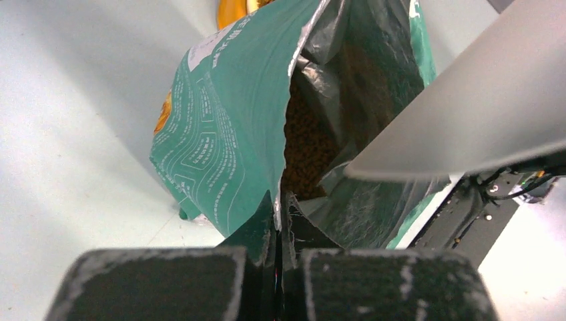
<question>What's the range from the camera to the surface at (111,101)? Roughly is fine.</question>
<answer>Somewhere near 42 centimeters.</answer>
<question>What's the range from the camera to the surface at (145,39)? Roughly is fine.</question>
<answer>Somewhere near 44 centimeters.</answer>
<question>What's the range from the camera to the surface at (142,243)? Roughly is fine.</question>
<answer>Somewhere near 40 centimeters.</answer>
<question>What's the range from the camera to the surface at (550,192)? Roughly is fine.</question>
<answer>Somewhere near 57 centimeters.</answer>
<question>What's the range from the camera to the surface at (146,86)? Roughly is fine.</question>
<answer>Somewhere near 43 centimeters.</answer>
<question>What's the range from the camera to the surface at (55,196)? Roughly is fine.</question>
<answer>Somewhere near 39 centimeters.</answer>
